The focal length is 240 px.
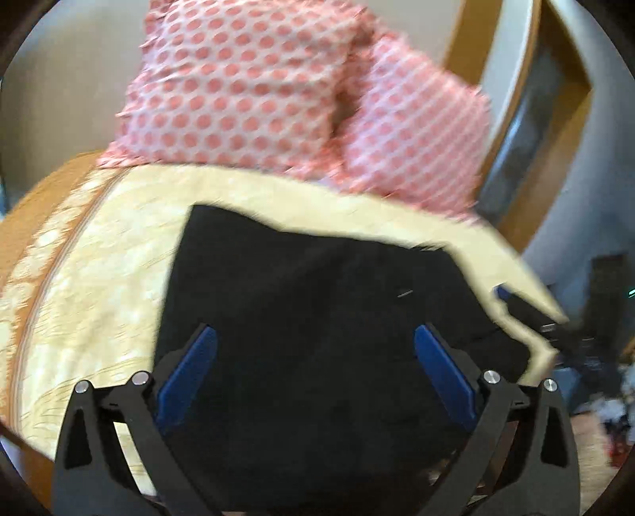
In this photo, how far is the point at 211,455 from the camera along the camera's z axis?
3.74 inches

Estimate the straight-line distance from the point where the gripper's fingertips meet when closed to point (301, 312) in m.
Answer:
0.063

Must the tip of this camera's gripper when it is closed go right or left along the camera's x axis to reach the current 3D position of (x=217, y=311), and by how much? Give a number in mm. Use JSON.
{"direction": "left", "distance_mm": 73}

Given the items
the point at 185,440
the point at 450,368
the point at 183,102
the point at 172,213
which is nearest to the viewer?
the point at 450,368

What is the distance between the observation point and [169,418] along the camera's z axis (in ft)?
0.179

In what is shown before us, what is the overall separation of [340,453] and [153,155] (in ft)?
1.635

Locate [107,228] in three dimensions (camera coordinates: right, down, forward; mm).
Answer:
(-243, -36, 206)

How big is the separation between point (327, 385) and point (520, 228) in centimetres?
188.5

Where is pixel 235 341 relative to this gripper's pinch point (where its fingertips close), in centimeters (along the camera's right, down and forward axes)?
(-5.7, 2.2, 2.8)

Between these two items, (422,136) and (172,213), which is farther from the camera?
(422,136)

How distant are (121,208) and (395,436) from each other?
0.379 meters

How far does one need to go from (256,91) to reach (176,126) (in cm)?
15.2

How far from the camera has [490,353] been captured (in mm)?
194

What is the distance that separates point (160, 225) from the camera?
0.237 meters

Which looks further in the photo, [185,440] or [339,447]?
[339,447]

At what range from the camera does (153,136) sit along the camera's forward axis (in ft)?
1.070

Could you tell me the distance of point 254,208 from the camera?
12.47 inches

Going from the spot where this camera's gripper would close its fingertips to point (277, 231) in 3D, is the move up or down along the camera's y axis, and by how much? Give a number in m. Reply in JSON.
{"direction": "up", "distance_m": 0.064}

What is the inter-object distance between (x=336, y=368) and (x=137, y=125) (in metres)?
0.489

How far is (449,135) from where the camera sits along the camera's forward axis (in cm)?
44.2

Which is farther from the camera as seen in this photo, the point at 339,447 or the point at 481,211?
the point at 481,211

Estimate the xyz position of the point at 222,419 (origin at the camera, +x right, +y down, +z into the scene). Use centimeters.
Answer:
(-5.6, 9.5, 11.5)

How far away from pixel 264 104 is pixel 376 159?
248 mm

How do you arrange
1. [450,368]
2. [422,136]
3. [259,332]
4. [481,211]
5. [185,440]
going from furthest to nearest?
[481,211]
[422,136]
[259,332]
[185,440]
[450,368]

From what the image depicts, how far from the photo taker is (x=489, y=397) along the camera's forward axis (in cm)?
5.1

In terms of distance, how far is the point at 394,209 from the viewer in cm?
46.2

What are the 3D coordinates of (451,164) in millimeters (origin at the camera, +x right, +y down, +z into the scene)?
(311, -218, 473)
